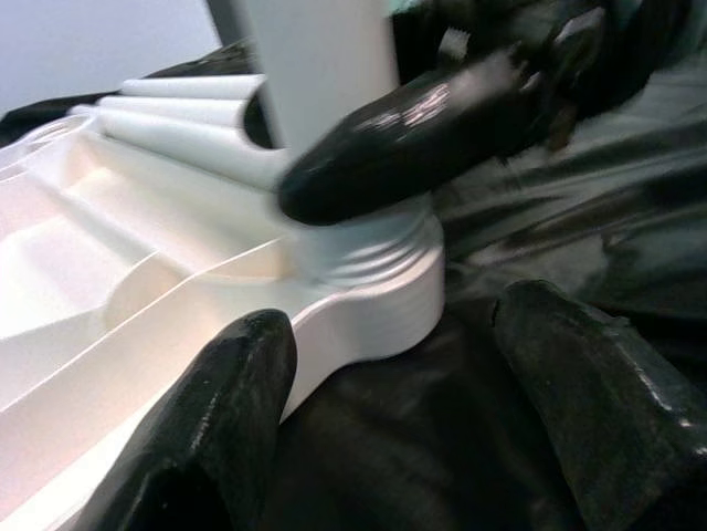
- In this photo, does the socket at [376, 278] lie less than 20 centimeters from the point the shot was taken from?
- Yes.
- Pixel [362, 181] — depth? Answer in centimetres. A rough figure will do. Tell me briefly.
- Relative to the camera, pixel [362, 181] sits at a depth of 10 centimeters.
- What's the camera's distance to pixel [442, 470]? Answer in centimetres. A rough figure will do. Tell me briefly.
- In this image, the depth of pixel [442, 470] is roughly 12 centimeters.
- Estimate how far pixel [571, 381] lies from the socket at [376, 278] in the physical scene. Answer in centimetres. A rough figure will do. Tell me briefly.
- The segment joining the socket at [376, 278] and pixel [571, 381] has a length of 7 centimeters.
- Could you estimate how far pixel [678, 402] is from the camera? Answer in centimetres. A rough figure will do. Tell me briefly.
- The distance between the lens and pixel [678, 402] is 6 centimeters.
